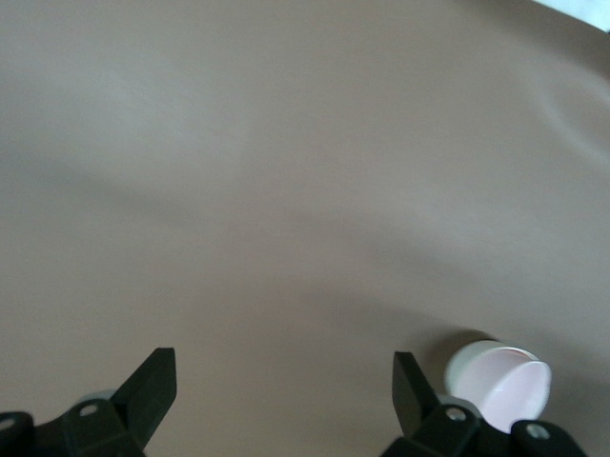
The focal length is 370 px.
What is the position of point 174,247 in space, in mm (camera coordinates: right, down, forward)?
(-156, 17, 432)

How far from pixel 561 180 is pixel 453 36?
22.1 centimetres

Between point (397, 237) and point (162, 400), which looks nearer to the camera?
point (162, 400)

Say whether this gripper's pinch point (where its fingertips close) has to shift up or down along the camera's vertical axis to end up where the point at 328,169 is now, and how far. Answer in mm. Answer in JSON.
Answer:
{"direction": "up", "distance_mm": 136}

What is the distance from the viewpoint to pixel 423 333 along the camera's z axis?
0.467 m

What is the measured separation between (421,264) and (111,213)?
373 millimetres

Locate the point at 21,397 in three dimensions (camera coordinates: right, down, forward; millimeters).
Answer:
(-347, 200, 444)

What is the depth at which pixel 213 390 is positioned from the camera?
0.459 meters

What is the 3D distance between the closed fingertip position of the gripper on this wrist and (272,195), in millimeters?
289

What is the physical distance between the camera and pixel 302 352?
46.0 centimetres

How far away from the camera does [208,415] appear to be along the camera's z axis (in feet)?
1.517

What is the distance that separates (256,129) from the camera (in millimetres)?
420

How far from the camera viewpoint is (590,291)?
1.560 feet

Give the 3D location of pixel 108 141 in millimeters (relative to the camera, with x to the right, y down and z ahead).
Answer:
(-224, -102, 411)

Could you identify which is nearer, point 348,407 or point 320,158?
point 320,158

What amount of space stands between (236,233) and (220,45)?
0.691 ft

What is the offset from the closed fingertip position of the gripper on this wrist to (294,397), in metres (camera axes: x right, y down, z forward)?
(-0.006, 0.147, 0.302)

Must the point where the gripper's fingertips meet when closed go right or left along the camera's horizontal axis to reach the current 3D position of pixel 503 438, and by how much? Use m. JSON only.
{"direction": "right", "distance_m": 0.065}

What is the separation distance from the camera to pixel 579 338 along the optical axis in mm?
483

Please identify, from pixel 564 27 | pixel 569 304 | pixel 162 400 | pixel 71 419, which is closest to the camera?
pixel 71 419

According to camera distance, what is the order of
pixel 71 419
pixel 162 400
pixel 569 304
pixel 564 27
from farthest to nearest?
pixel 569 304 → pixel 564 27 → pixel 162 400 → pixel 71 419

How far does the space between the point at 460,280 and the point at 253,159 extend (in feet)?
0.968

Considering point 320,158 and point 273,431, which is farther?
point 273,431

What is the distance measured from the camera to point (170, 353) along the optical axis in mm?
146

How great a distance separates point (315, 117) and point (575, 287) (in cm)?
39.6

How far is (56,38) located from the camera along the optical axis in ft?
1.289

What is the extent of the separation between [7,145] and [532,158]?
607 mm
